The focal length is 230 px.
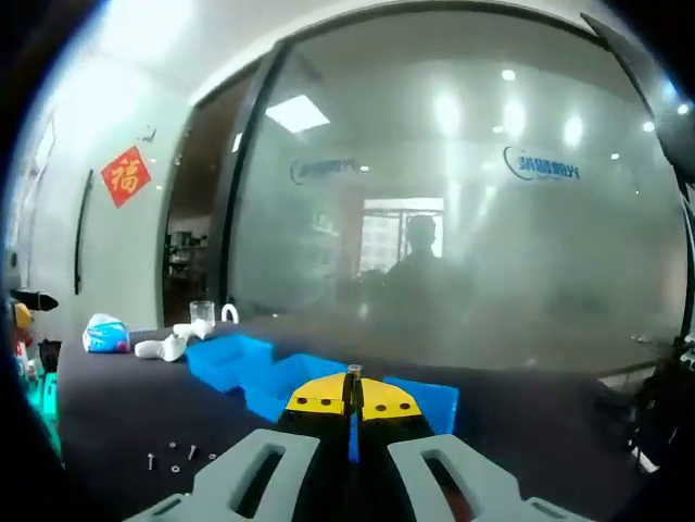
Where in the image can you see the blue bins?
(230, 359)

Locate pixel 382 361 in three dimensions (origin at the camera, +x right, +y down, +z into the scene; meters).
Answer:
(0.057, 0.229, 0.537)

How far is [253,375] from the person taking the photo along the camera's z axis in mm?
300

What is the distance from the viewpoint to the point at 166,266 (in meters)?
1.20

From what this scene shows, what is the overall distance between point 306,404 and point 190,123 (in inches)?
80.86

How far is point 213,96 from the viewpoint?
106.1cm

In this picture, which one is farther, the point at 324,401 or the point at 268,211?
the point at 268,211

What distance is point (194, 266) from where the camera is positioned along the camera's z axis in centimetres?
112.9

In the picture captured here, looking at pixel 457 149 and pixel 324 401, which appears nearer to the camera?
pixel 324 401

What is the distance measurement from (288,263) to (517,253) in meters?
0.64

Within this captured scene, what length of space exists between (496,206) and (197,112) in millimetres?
2051

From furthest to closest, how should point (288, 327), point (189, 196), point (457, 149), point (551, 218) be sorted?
point (189, 196) > point (288, 327) > point (457, 149) > point (551, 218)

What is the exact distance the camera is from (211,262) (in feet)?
2.56

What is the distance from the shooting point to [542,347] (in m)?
0.41

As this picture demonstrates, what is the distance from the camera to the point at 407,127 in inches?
21.68

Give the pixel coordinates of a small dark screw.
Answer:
[353, 378]

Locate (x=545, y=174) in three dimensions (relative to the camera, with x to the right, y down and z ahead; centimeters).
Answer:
(47.7, -24.2, 41.1)

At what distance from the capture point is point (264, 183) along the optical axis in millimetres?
744

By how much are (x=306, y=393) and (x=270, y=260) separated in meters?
0.70
